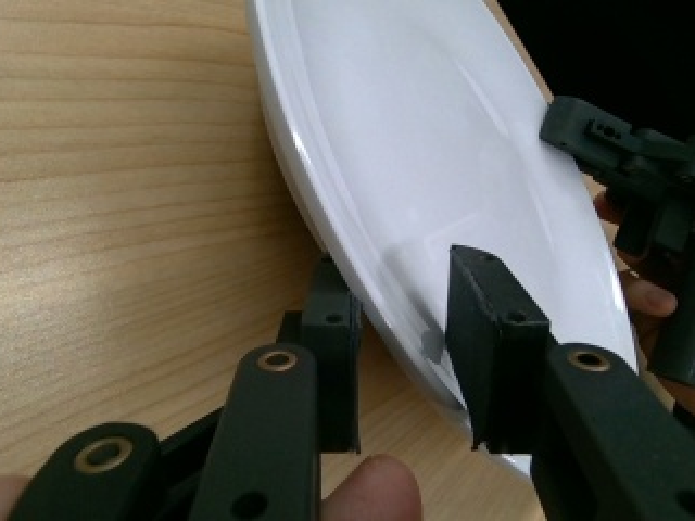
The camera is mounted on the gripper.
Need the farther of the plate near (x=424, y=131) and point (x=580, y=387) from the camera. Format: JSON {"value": "plate near (x=424, y=131)"}
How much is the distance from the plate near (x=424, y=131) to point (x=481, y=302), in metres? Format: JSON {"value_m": 0.119}
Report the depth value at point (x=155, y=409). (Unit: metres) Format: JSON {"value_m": 0.103}
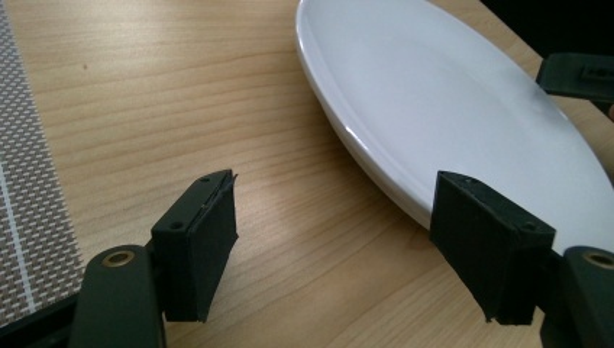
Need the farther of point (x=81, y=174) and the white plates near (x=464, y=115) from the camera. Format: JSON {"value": "white plates near (x=464, y=115)"}
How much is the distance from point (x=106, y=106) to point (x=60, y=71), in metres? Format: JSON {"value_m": 0.023}
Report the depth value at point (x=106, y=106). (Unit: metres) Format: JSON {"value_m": 0.123}
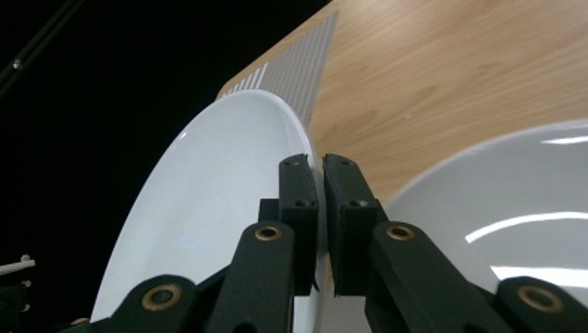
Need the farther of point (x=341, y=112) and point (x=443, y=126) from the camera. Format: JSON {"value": "point (x=341, y=112)"}
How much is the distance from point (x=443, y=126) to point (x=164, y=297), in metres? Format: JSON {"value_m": 0.197}
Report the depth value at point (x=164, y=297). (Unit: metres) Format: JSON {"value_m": 0.054}
